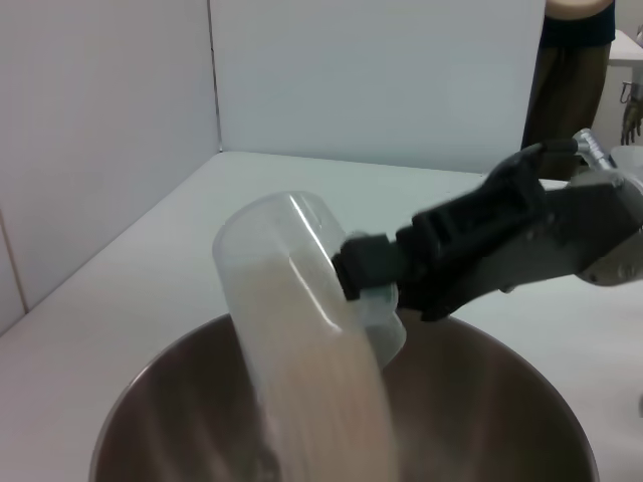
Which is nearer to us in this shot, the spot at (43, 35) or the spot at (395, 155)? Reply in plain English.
Between the spot at (43, 35) and the spot at (395, 155), the one that comes first in depth is the spot at (43, 35).
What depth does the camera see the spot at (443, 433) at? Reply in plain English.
Looking through the camera, the spot at (443, 433) is about 36.1cm away.
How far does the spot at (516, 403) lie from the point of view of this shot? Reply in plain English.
The z-distance from the camera to the spot at (516, 403) is 32.8cm.
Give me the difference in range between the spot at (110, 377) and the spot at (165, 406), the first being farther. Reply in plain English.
How much farther the spot at (110, 377) is than the spot at (165, 406) from the camera: 13.1cm.
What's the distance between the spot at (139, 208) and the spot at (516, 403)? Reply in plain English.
Going straight from the spot at (139, 208) to the spot at (516, 403) covers 47.0cm.
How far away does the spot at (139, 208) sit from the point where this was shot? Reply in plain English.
Looking through the camera, the spot at (139, 208) is about 66.9cm away.
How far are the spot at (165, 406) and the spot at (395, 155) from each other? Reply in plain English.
A straight line from the spot at (165, 406) to the spot at (395, 155) would be 55.8cm long.
